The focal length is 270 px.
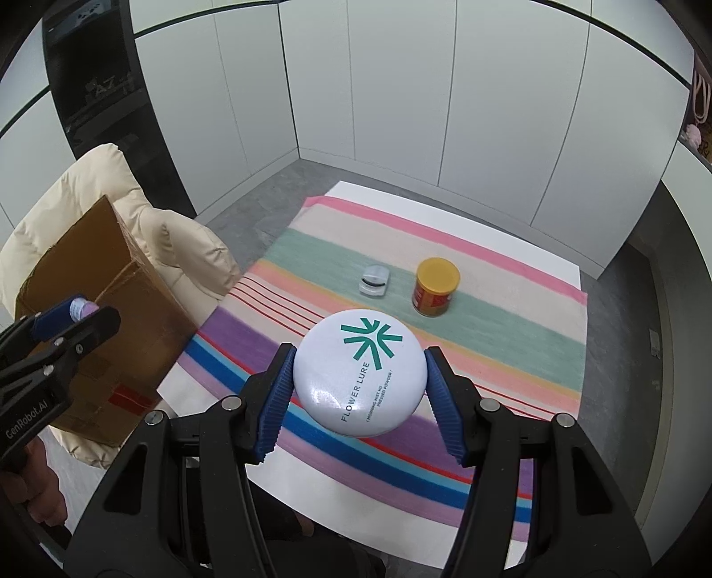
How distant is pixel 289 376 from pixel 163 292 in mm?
291

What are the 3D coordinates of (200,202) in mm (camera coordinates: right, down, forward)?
(-774, -384, 1162)

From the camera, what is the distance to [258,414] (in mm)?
70

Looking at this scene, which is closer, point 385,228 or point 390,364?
point 390,364

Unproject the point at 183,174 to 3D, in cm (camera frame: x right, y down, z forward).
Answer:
(-79.3, -48.3, 99.8)

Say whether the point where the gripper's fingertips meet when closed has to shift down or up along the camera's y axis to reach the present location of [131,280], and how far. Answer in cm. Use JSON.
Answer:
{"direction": "up", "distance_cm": 3.6}

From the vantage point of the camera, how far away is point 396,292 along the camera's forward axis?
39.6 cm

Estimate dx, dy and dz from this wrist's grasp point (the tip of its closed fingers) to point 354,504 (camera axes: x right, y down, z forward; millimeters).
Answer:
(-4, 210, 97)

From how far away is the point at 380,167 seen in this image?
1316 mm

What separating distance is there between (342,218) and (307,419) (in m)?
0.349

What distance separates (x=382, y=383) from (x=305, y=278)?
1.089ft

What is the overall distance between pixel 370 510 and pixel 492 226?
123.7 centimetres

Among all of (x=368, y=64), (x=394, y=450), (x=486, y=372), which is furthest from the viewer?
(x=368, y=64)

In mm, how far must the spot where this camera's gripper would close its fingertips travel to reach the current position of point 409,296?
272

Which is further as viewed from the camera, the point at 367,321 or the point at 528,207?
the point at 528,207

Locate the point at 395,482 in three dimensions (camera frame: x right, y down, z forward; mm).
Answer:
(43, 224, 240)

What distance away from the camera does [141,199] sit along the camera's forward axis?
48.5 cm

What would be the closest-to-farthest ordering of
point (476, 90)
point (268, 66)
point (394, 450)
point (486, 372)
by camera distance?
1. point (394, 450)
2. point (486, 372)
3. point (476, 90)
4. point (268, 66)

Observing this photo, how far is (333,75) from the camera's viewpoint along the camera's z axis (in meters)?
1.035

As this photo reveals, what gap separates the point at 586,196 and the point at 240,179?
1.636 meters

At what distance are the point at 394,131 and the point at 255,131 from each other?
723 millimetres

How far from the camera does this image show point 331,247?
45.6cm

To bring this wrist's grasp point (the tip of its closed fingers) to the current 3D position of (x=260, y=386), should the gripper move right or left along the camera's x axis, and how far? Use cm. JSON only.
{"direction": "left", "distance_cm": 3.4}

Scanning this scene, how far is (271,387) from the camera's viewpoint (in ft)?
0.272

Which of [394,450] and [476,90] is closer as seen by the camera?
[394,450]

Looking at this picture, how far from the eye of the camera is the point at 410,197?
1289 mm

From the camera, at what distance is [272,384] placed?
84 mm
